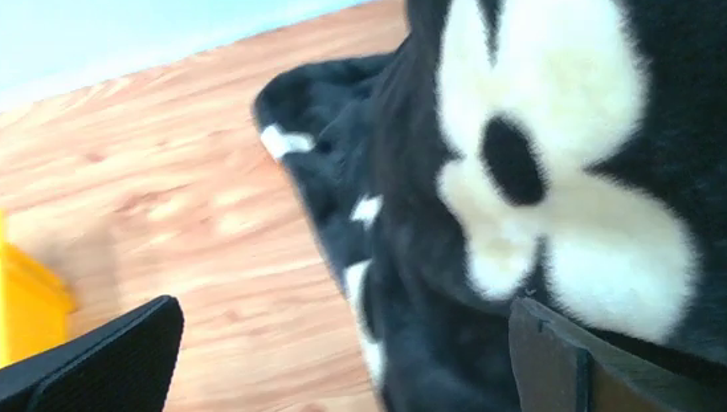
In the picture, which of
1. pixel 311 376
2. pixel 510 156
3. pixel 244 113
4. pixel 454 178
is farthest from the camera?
pixel 244 113

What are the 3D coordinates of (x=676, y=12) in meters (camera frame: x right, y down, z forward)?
(0.057, -0.035, 0.104)

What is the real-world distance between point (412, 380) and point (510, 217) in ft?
0.380

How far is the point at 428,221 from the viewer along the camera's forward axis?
20.7 cm

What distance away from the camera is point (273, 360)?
341 millimetres

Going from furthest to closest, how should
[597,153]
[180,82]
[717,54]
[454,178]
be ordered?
[180,82] → [454,178] → [597,153] → [717,54]

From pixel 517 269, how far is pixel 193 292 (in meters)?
0.269

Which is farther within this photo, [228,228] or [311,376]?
[228,228]

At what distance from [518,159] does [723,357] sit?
6.4cm

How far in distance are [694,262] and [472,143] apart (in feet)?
0.217

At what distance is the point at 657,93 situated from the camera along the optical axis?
4.40 inches

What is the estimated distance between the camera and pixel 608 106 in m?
0.121

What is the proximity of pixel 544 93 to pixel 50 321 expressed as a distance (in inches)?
13.42

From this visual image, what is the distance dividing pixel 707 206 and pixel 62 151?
479 millimetres

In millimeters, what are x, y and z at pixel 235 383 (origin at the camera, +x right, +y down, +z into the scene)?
(-77, 107, 337)

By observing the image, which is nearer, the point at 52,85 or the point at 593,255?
the point at 593,255

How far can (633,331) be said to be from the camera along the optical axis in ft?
0.435

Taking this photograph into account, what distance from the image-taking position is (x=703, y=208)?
0.372 ft

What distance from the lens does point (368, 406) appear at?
31.7cm

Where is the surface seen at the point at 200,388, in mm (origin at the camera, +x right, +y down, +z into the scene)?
(-98, 110, 338)

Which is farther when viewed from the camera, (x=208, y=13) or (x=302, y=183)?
(x=208, y=13)

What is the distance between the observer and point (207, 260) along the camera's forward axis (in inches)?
15.29

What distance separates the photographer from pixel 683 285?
122 millimetres
